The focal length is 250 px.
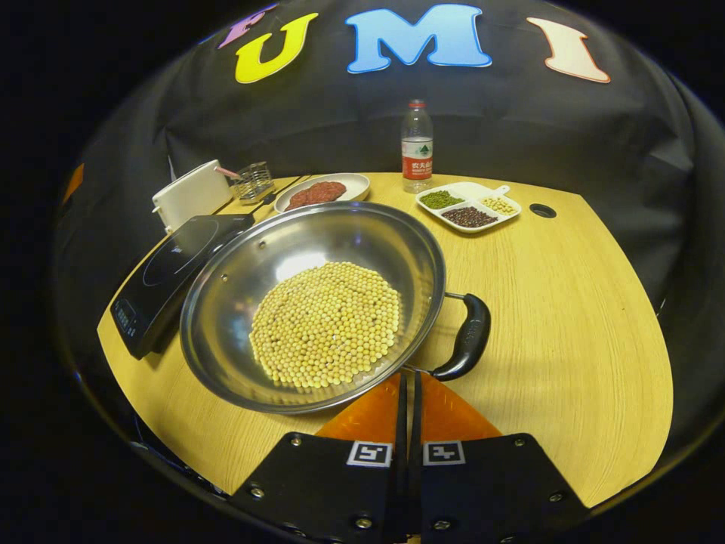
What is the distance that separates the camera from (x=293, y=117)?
1.820ft

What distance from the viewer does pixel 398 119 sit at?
1.566 feet

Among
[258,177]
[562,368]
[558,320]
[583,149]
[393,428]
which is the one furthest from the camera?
[258,177]

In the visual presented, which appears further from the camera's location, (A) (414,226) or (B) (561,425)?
(A) (414,226)

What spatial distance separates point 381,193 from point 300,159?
0.348m

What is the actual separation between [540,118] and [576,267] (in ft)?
1.329

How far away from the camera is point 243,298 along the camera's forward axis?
27.4 centimetres

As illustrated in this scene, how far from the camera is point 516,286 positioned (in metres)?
0.237

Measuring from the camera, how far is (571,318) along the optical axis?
0.601ft

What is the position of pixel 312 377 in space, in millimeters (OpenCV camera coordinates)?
(-49, 104, 194)

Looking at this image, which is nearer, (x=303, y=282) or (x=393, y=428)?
(x=393, y=428)

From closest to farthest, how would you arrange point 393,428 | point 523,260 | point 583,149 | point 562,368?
1. point 393,428
2. point 562,368
3. point 523,260
4. point 583,149

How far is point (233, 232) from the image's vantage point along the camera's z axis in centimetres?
38.2

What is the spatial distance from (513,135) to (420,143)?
239 millimetres

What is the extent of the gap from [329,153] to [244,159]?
0.367 m

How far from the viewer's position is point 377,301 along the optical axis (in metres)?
0.249

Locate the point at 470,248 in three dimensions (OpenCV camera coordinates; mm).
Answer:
(146, -38, 308)

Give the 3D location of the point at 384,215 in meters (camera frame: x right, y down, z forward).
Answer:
(0.024, -0.072, 0.266)

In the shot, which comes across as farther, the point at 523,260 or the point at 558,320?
the point at 523,260

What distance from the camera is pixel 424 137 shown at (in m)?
0.378

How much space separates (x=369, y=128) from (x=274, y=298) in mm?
522

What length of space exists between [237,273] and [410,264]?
0.704ft

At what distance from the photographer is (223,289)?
0.263 meters
